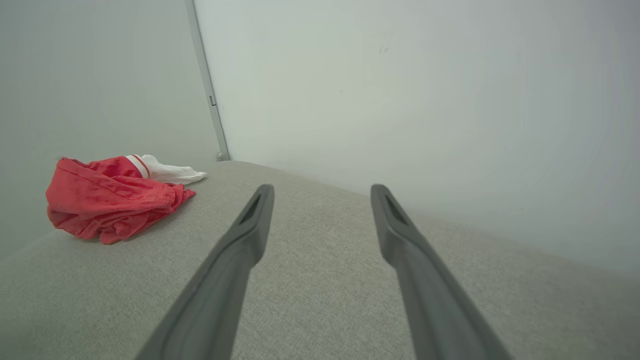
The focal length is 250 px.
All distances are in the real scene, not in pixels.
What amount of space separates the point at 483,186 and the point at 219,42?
878mm

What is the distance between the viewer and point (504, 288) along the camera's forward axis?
0.27 meters

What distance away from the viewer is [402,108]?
53.6cm

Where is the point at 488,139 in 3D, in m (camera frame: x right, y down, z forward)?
(0.327, -0.074, 0.461)

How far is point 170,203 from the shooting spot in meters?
0.39

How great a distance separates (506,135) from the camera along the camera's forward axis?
0.44 m

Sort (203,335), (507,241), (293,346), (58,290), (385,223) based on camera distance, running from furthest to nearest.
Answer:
(507,241)
(58,290)
(293,346)
(385,223)
(203,335)

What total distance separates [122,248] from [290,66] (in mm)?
566

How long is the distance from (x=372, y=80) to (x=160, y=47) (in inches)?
27.04

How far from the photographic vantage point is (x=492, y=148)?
462 mm

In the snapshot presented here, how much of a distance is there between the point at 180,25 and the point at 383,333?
1.01 m

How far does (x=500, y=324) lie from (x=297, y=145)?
645 millimetres

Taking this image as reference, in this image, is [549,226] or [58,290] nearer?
[58,290]

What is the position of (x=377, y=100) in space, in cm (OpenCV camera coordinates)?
(13.7, -17.8, 56.2)

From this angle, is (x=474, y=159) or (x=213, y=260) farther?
(x=474, y=159)

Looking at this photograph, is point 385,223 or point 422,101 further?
point 422,101

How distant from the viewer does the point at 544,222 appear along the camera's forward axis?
0.45 meters

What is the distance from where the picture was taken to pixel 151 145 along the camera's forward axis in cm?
80.5

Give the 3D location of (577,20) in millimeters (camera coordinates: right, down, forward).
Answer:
(387, -235, 333)

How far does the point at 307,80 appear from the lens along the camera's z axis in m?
0.66

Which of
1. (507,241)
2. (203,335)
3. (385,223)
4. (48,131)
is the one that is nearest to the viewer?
(203,335)

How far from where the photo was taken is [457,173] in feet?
1.70

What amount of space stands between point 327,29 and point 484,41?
331 mm
